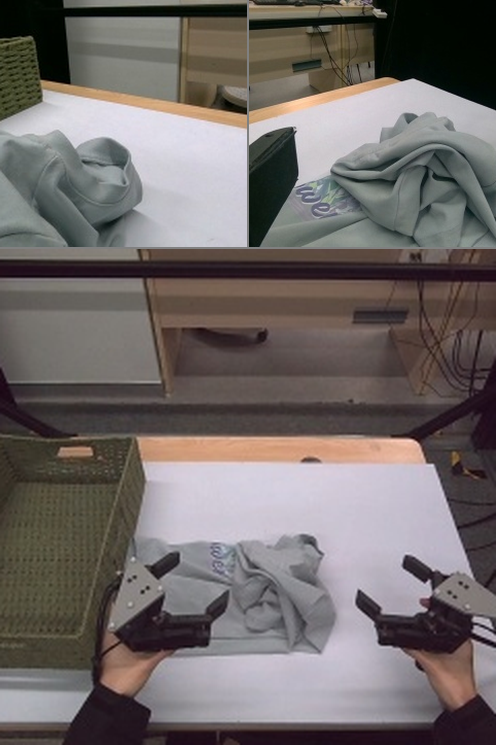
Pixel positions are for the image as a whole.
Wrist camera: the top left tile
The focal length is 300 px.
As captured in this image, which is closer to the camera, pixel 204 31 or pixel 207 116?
pixel 207 116

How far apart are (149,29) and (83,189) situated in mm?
1365

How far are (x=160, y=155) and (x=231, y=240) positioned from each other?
0.14m

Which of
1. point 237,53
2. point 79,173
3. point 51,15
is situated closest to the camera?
point 79,173

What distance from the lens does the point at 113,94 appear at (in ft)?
2.10

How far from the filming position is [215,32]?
4.536 feet

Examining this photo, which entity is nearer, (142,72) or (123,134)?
(123,134)

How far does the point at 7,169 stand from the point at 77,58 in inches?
63.33

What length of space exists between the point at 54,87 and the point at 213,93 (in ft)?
5.08

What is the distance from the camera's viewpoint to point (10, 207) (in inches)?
6.62

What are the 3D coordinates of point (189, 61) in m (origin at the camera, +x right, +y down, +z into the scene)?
(0.317, -0.299, 1.497)

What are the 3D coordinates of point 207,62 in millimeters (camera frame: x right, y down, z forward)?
(393, -284, 1461)

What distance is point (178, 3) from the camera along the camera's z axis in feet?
4.49

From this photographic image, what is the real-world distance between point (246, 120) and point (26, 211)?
41.3cm

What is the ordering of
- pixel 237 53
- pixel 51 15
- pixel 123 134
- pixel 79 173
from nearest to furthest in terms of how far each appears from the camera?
pixel 79 173 < pixel 123 134 < pixel 237 53 < pixel 51 15

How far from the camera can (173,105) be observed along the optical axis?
0.57 metres

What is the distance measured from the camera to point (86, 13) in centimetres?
133.7

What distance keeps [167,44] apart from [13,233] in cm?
140.9

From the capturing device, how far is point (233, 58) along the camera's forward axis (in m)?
1.40

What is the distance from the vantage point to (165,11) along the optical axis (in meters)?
1.15

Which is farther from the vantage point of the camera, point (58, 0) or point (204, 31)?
point (58, 0)

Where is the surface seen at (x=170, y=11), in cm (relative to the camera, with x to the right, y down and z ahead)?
(17.0, -40.9, 113.8)

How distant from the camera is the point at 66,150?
215mm
